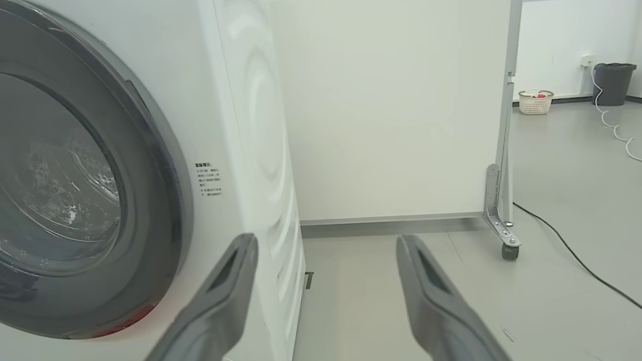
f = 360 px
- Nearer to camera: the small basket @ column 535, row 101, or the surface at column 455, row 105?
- the surface at column 455, row 105
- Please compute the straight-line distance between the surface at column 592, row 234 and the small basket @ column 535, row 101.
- around 96.5in
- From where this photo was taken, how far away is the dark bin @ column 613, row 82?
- around 119.0in
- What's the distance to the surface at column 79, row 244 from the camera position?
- around 19.4in
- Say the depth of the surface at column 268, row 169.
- around 24.3in
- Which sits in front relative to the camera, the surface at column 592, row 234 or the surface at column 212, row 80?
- the surface at column 212, row 80
